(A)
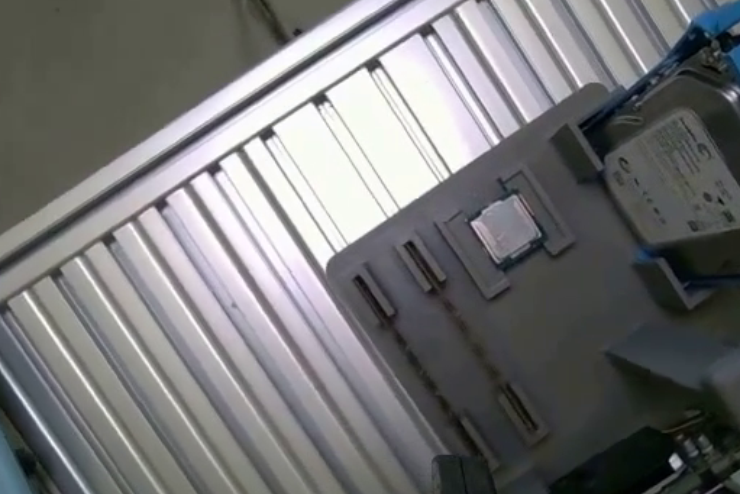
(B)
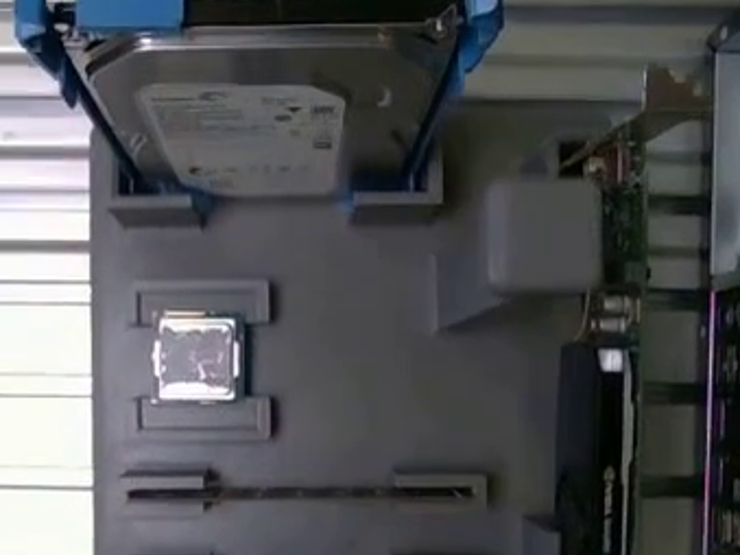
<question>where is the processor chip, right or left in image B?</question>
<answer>Left</answer>
